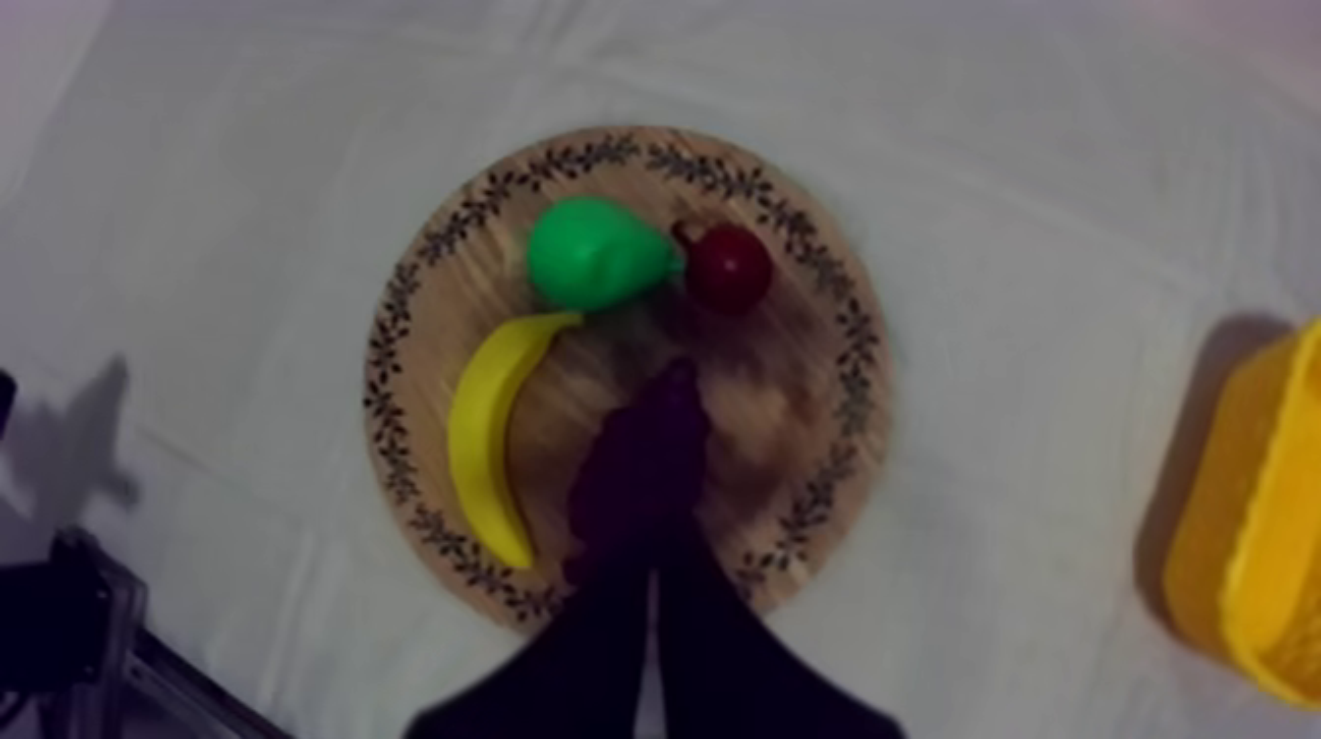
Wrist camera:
The true width of the small red fruit near (726, 270) is 4.5 cm.
The banana near (506, 358) sits 40.9 cm from the camera.
The distance from the camera to the small red fruit near (726, 270) is 38.9 cm.
